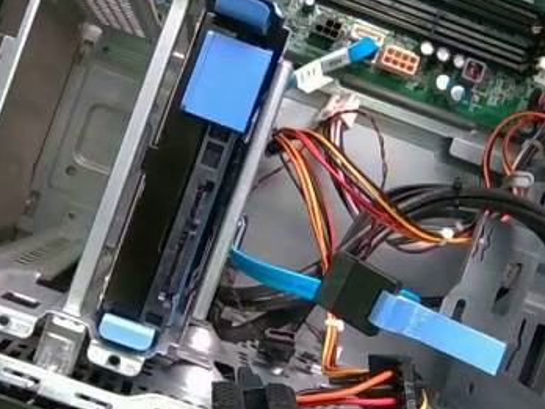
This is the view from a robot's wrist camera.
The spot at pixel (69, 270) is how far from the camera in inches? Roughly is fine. 10
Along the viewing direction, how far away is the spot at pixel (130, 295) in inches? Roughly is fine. 8
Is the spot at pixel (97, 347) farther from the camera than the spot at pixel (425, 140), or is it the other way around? spot at pixel (425, 140)
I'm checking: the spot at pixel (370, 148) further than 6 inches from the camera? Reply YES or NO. YES
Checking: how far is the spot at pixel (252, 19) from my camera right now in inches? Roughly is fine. 7
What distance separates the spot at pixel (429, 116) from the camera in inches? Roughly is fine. 14
